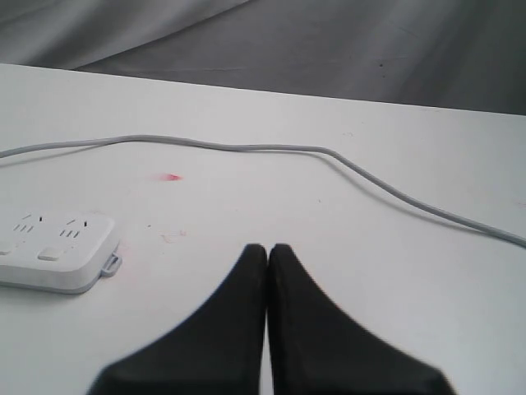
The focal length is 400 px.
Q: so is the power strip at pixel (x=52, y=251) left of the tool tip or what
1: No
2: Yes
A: 2
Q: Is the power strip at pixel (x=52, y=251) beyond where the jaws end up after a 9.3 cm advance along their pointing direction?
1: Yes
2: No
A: 1
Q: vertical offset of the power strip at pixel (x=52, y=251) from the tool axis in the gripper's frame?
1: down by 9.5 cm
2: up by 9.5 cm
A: 1
